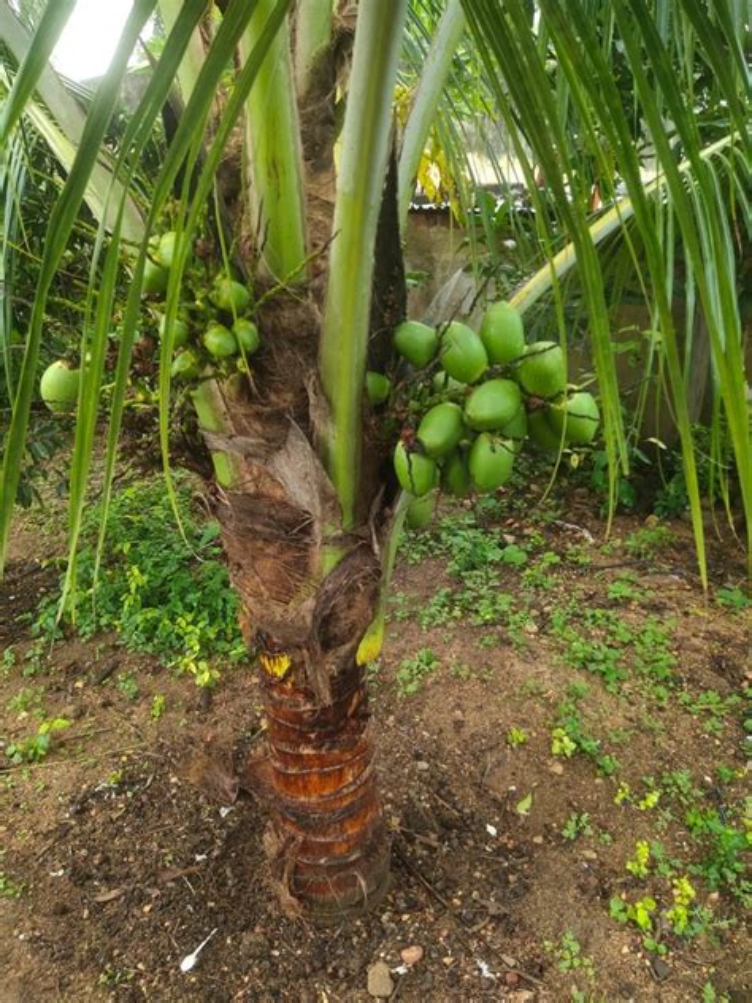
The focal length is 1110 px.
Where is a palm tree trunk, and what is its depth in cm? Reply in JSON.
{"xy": [303, 618], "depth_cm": 345.8}
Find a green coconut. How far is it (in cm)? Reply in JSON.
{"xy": [502, 334], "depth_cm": 293.7}
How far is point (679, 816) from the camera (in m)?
4.686
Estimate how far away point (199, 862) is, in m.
4.447
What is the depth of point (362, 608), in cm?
353.2
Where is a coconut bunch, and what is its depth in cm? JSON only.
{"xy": [479, 405], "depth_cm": 281.6}
